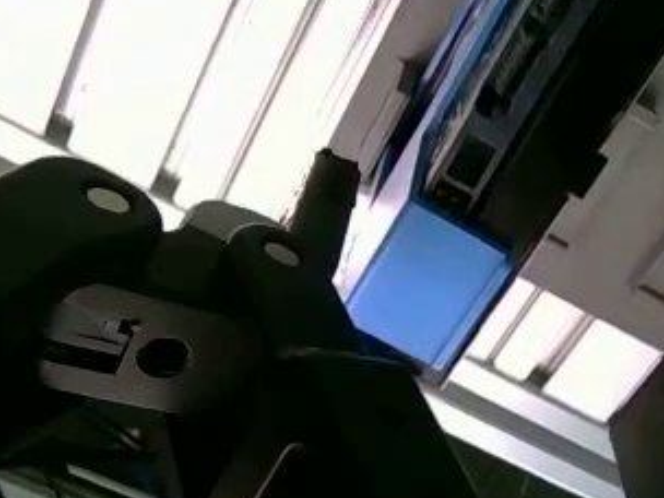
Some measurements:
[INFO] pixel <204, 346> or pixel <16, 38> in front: pixel <204, 346>
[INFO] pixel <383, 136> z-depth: 11 inches
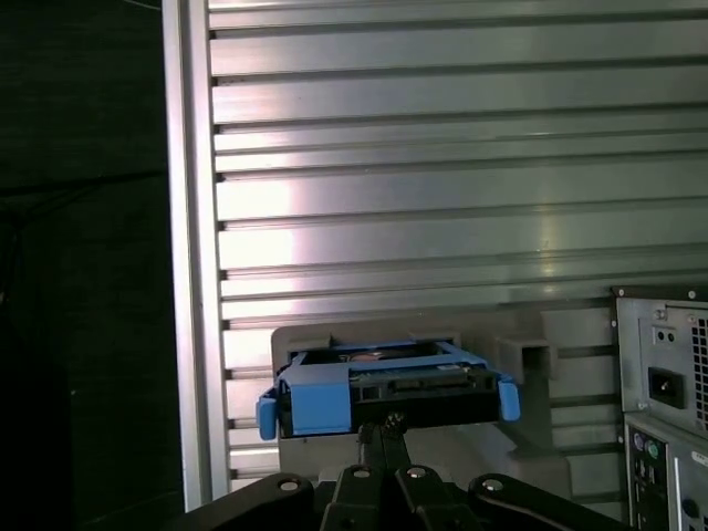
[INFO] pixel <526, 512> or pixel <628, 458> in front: pixel <526, 512>
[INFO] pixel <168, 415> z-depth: 43 inches
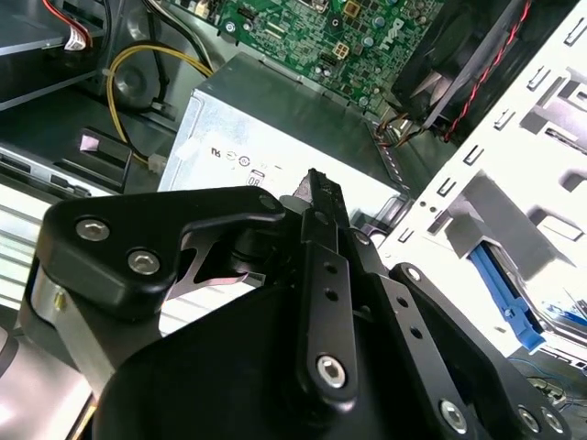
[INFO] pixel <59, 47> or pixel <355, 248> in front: pixel <355, 248>
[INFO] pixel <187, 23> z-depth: 12 inches
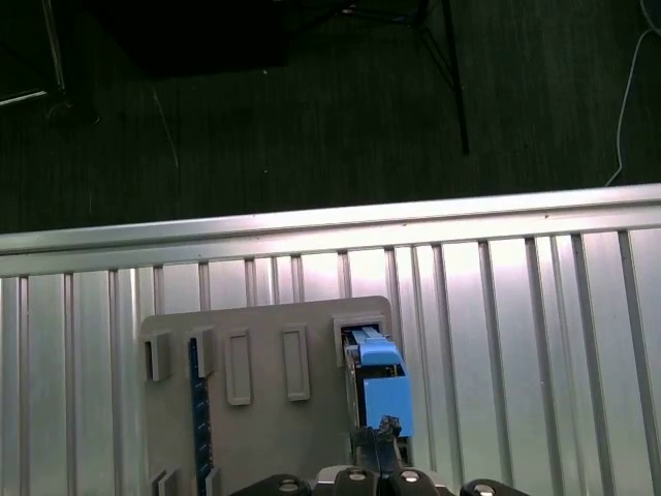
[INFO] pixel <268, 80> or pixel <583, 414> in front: pixel <583, 414>
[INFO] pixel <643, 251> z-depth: 13 inches
